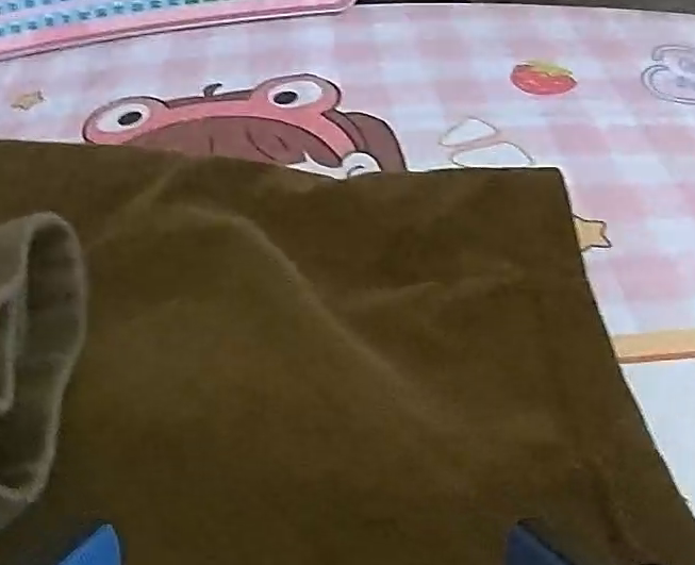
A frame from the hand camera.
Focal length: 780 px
From the camera's point of view, is the spot at pixel (342, 306) more than 10 centimetres away? (Y/N) -> Y
Which object, the spot at pixel (150, 227) or the spot at pixel (242, 101), has more distance to the camera? -> the spot at pixel (242, 101)
How far does the camera sit from the spot at pixel (275, 347)? -> 26.4 centimetres
Find the real distance, not the image one, between the spot at pixel (342, 306) and the spot at pixel (677, 295). -> 14.0 centimetres
At what distance from the camera does the spot at pixel (108, 316) appear? -> 28.3 centimetres
Looking at this photo, what's the depth of the spot at pixel (553, 463)? -> 23.3 centimetres
depth of the spot at pixel (677, 295) -> 30.9 centimetres
